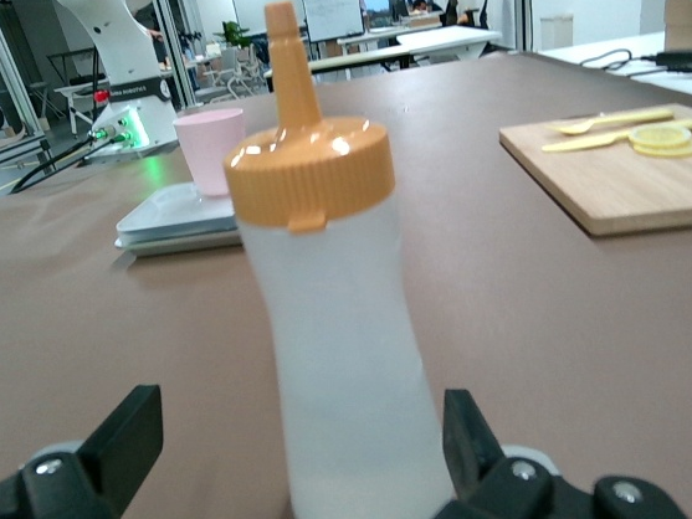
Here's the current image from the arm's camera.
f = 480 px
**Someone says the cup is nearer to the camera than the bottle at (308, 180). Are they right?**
no

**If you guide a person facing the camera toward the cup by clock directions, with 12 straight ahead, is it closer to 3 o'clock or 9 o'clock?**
3 o'clock

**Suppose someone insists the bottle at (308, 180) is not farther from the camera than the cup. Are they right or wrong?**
right

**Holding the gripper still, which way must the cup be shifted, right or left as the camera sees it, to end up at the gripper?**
right

